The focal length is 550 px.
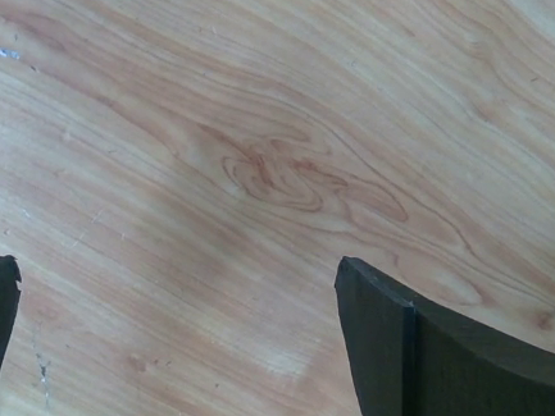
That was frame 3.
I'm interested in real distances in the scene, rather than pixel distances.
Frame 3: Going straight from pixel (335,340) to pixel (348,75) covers 11.6cm.
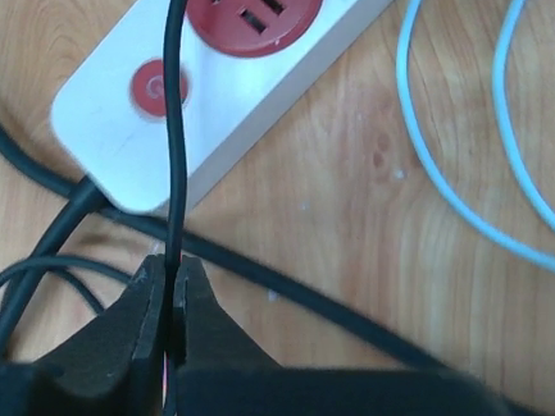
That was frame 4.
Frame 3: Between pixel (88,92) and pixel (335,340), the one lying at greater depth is pixel (335,340).
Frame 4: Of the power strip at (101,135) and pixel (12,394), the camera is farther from the power strip at (101,135).
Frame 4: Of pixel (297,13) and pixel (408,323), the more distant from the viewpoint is pixel (408,323).
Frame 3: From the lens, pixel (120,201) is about 22.7cm away.
